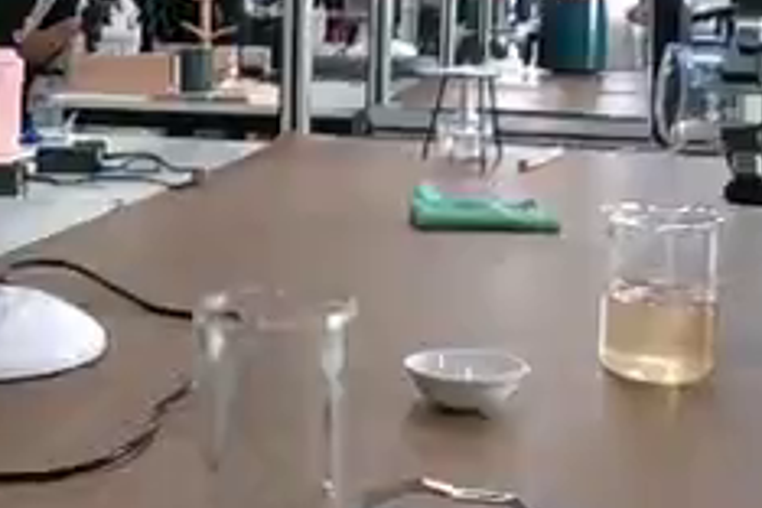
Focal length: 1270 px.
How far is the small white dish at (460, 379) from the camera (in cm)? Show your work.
True size: about 5.5 cm
Edge pixels: (415, 381), (519, 381)
Apparent size = 519 - 415 = 104 px
Distance = focal length * true size / apparent size = 1270 * 5.5 / 104 = 67.2 cm
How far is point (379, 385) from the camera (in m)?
0.726
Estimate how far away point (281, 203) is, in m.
1.390
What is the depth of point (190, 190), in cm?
145.9
